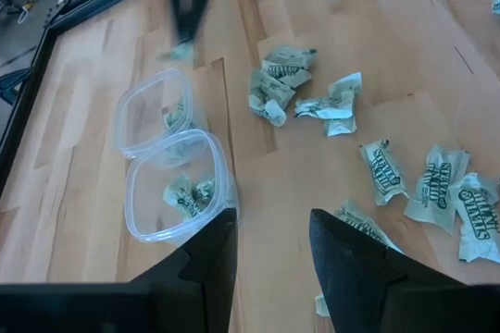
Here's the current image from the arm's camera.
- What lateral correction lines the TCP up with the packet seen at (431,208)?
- right: 4 in
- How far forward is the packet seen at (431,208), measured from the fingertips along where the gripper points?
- 3 in
